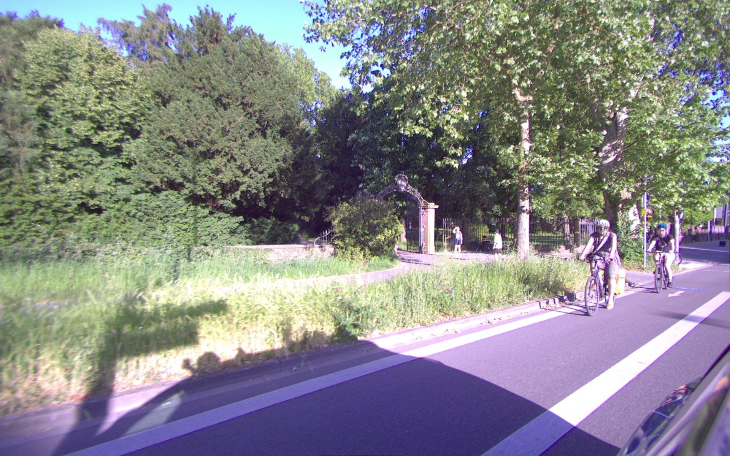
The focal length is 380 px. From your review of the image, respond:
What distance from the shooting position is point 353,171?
42911 mm

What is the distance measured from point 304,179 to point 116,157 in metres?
10.9

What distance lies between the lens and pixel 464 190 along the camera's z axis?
136 feet

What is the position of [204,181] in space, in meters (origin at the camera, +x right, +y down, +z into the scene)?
(-8.69, -2.26, 21.10)

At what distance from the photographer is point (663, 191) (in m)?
16.6

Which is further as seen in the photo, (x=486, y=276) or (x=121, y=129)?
(x=121, y=129)

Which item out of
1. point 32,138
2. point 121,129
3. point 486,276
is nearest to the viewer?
point 486,276

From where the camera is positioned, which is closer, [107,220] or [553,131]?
[553,131]

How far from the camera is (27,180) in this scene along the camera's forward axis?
57.7 ft

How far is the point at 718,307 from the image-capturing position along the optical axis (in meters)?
7.45

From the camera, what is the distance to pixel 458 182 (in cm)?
3876

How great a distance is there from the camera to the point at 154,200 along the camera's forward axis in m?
21.8

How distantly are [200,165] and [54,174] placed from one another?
659cm

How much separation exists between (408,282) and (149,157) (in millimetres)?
19174

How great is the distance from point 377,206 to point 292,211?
1032cm

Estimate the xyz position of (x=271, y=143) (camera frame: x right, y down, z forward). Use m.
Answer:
(-5.12, -4.44, 21.70)

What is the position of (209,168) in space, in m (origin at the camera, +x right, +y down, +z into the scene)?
(-8.70, -3.04, 21.80)

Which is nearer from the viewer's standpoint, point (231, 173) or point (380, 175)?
point (231, 173)

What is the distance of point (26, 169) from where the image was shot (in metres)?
18.3

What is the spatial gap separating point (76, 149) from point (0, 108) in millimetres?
3308

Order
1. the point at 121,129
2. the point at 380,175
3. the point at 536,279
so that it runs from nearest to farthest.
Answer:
1. the point at 536,279
2. the point at 121,129
3. the point at 380,175

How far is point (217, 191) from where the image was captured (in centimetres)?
2195

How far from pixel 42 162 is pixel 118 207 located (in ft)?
13.0
